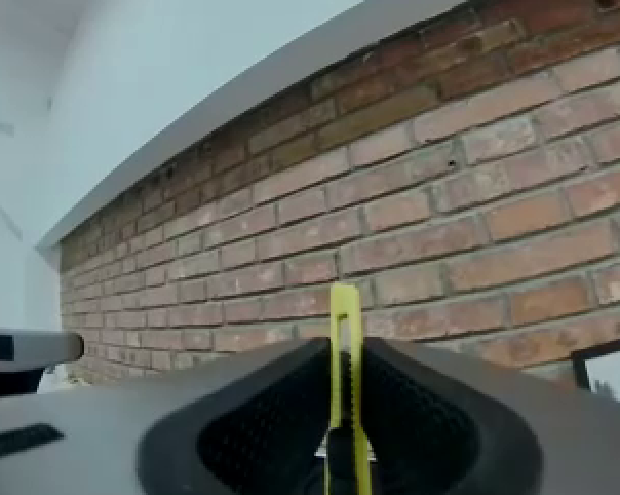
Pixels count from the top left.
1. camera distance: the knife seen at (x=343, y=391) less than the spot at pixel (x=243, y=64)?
Yes
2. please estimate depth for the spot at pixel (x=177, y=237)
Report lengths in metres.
0.816 m
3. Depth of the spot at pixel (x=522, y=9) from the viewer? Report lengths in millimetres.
334 mm
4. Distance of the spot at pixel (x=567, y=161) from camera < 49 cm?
Yes
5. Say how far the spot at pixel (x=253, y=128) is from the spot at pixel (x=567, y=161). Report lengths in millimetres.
615 mm
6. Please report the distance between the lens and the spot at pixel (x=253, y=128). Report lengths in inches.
26.3 in
